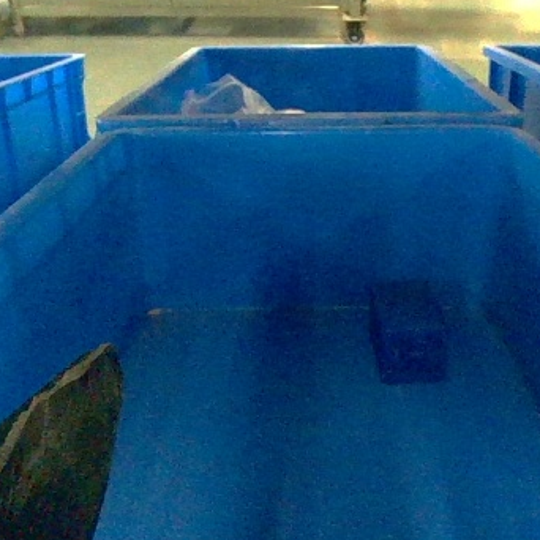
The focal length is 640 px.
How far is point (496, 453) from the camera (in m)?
0.387
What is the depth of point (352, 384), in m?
0.451
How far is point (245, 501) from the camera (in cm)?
36.4
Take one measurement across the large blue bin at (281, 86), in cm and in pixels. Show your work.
True size ≈ 33.7 cm
Endpoints: (140, 89), (476, 83)
Apparent size = √((476 - 140)² + (89 - 83)²) = 336 px
